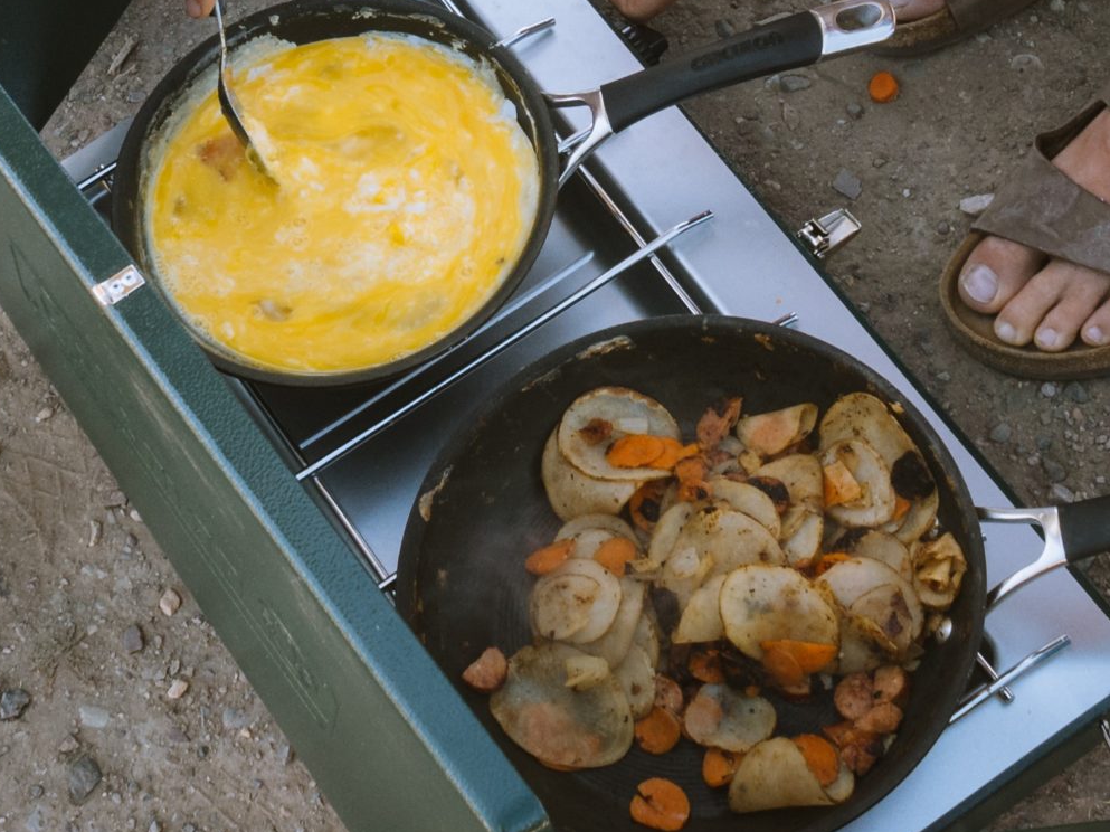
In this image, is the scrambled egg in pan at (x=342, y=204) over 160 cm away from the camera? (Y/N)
N
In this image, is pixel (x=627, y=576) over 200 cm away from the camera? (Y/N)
N
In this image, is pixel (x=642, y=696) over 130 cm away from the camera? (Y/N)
N
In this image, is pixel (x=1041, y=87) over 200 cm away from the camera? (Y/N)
N
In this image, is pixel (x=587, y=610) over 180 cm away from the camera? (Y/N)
N
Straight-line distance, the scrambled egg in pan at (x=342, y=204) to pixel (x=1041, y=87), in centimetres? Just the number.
37.3
